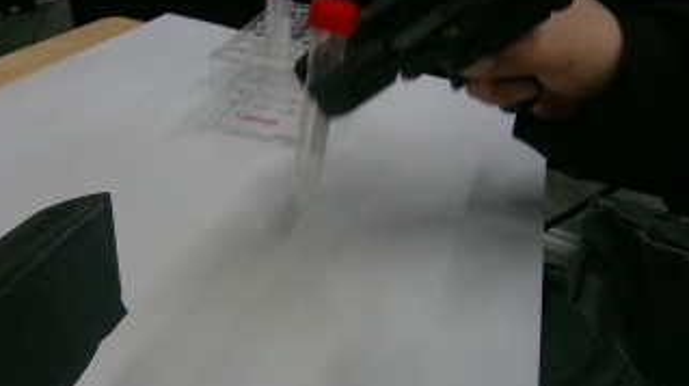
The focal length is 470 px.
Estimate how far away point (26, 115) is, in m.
0.415
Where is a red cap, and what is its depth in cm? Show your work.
Pixel: (333, 9)
Endpoints: (312, 9), (354, 18)
Span in the image = √((354 - 312)² + (18 - 9)²) = 43 px
Actual span ≈ 1.9 cm
Distance from the camera = focal length × actual span / span in the image = 470 × 1.9 / 43 = 20.8 cm
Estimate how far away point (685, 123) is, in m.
0.259
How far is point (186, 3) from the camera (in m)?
1.361
